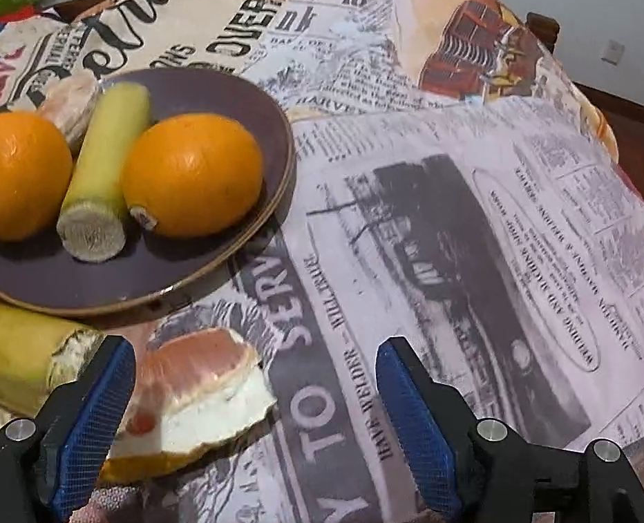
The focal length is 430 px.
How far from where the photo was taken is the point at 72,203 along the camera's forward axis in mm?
166

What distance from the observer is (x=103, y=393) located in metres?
0.085

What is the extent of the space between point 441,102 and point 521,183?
9.1cm

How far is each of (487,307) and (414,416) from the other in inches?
4.52

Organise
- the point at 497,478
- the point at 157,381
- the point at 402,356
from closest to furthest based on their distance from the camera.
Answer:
the point at 497,478 < the point at 402,356 < the point at 157,381

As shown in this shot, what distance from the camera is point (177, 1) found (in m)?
0.392

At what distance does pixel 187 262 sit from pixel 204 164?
0.145 ft

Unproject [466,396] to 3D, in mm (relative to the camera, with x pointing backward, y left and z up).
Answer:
(-159, -59, -54)

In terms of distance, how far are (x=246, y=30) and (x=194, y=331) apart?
0.327 m

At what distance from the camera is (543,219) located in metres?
0.232

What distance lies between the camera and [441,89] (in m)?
0.306

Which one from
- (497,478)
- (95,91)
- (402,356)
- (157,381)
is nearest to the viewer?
(497,478)

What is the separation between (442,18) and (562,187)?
258 mm

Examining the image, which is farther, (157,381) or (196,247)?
(196,247)

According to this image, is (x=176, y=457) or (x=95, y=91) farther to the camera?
(x=95, y=91)

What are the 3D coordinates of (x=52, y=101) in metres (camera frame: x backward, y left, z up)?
(-0.224, 0.172, 0.104)

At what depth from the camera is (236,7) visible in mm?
393

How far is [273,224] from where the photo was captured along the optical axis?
7.97 inches

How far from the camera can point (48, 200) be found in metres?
0.167

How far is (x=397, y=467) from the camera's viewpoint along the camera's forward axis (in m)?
0.138

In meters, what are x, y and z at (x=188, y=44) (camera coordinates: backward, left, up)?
(-0.347, 0.119, 0.202)

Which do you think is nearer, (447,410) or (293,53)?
(447,410)
